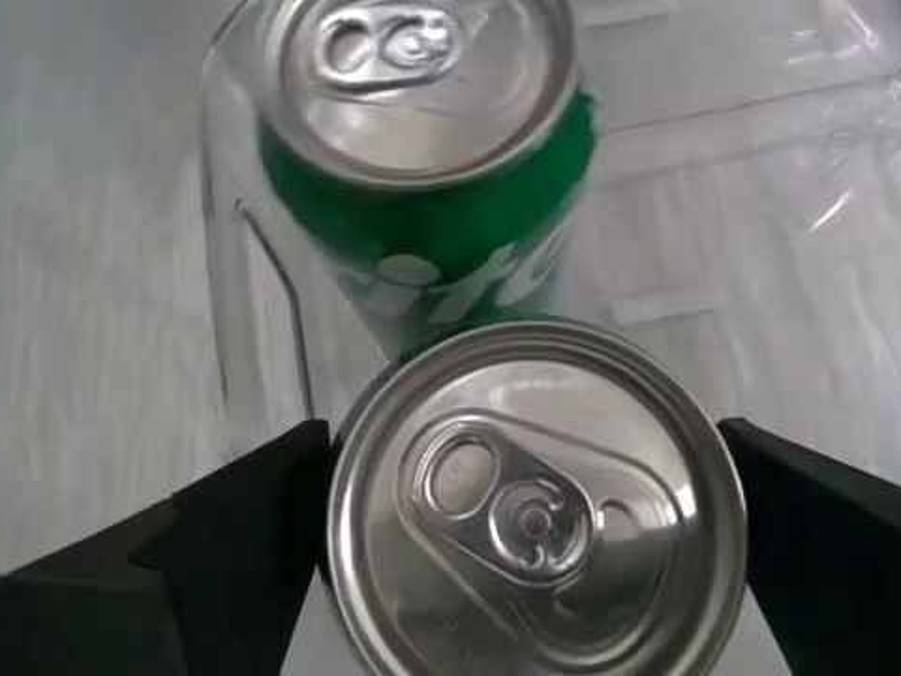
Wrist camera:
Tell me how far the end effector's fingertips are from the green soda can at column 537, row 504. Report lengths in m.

0.028

